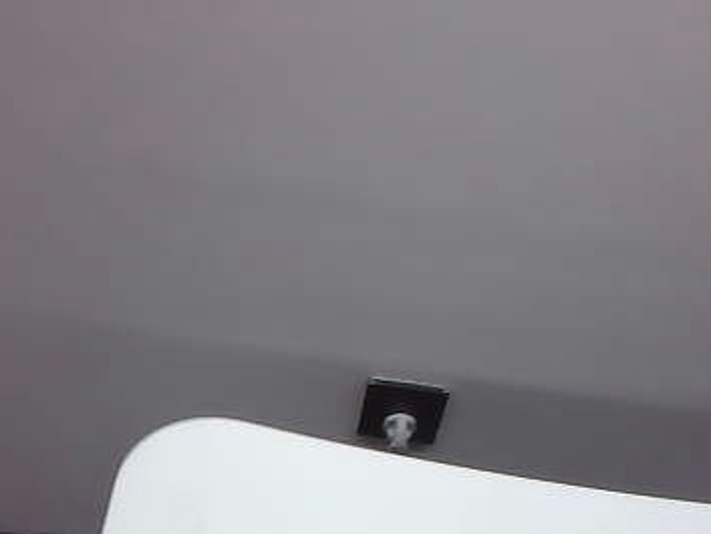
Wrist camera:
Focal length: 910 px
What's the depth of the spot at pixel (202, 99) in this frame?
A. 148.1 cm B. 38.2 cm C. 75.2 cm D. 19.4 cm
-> C
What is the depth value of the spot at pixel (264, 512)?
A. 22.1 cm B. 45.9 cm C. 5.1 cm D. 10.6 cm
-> B
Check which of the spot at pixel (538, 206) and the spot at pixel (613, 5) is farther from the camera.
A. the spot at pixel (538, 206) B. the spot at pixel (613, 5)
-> A
